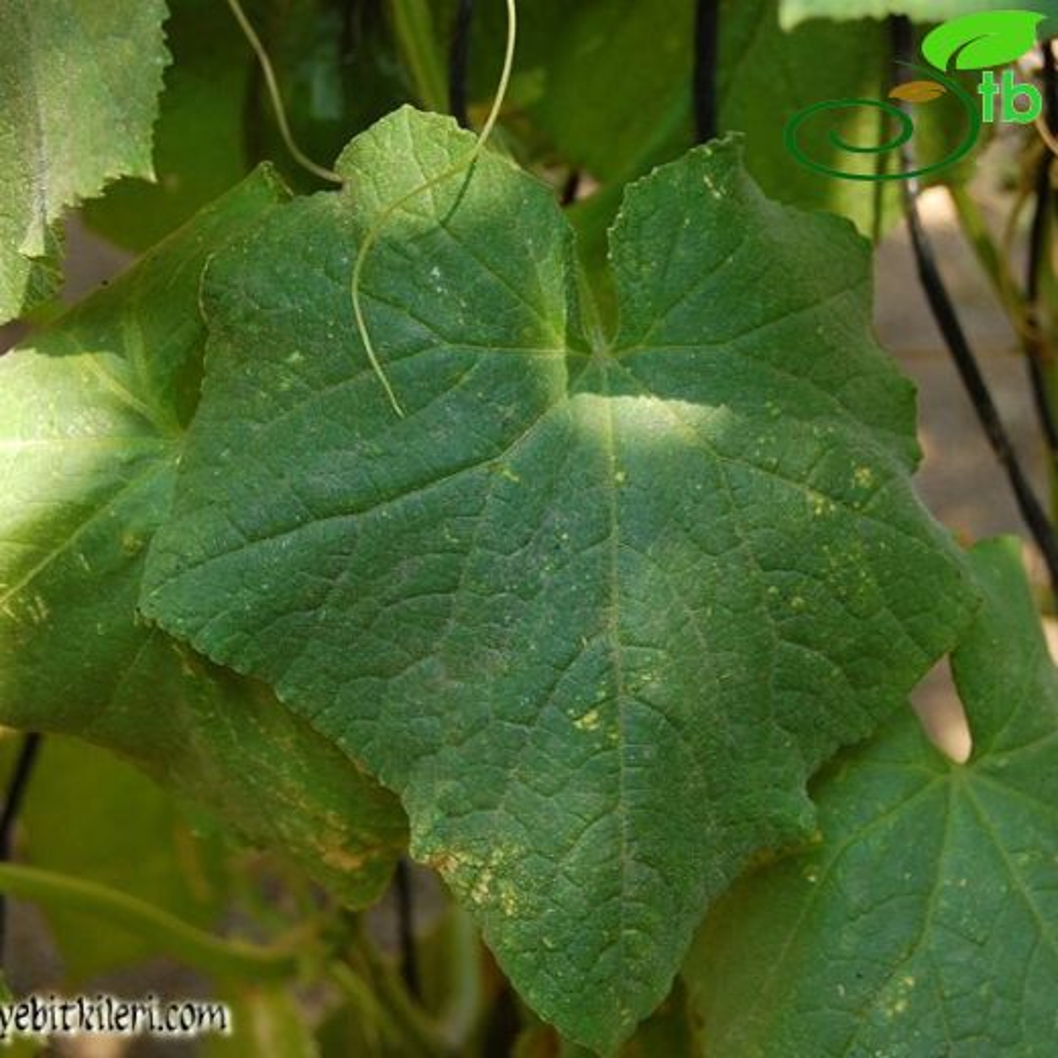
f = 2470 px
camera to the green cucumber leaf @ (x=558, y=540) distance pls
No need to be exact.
Looks like 43 centimetres.
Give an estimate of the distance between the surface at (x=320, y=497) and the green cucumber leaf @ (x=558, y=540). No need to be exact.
My estimate is 4 centimetres.
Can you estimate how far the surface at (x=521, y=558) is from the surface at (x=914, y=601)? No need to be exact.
Approximately 7 centimetres.
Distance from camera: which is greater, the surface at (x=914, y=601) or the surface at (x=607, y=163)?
The surface at (x=607, y=163) is the more distant one.
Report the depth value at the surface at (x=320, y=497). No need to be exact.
Close to 43 centimetres.
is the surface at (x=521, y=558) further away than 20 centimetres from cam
Yes
